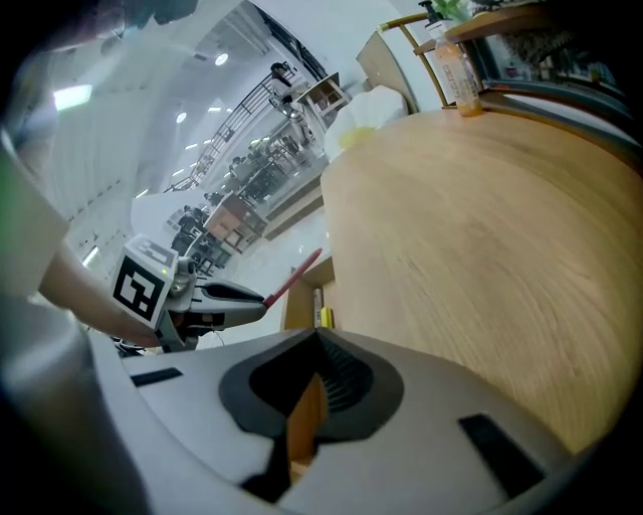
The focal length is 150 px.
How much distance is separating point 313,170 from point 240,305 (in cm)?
204.6

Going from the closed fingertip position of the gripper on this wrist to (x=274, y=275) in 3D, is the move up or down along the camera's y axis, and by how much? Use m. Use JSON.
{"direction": "down", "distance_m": 0.123}

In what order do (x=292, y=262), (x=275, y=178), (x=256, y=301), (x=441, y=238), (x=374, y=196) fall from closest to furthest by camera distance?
(x=441, y=238) < (x=256, y=301) < (x=374, y=196) < (x=292, y=262) < (x=275, y=178)

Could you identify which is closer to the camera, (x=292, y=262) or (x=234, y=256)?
(x=292, y=262)

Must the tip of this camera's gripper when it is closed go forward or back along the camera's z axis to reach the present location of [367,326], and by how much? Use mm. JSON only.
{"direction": "forward", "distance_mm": 24}

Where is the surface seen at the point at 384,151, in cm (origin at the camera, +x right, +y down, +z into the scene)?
(17.4, -27.6, 33.9)

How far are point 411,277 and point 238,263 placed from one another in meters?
2.58

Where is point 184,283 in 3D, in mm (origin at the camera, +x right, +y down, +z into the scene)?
(-172, 35, 156)

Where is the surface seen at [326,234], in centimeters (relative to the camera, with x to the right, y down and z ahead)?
(5.9, -16.3, 119.2)

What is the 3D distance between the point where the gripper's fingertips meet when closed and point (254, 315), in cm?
12.6

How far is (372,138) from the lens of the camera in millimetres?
481

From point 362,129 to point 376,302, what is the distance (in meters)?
1.63

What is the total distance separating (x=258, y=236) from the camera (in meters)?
2.32

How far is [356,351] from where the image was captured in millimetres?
70

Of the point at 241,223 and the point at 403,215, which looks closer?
the point at 403,215

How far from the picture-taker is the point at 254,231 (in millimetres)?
2242

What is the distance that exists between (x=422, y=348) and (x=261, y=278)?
59.93 inches

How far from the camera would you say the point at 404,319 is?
11.3cm

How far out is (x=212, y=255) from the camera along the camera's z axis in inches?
117.92

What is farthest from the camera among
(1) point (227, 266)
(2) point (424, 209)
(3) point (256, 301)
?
(1) point (227, 266)

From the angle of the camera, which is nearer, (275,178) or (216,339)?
(216,339)

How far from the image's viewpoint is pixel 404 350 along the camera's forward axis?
67 millimetres

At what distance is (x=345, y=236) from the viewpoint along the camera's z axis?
229mm

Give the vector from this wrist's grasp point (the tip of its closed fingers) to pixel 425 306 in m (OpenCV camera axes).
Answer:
(0.096, -0.011, 0.001)

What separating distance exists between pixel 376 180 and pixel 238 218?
2208mm

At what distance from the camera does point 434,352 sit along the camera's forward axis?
0.08 m

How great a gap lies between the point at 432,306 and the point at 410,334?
29 mm
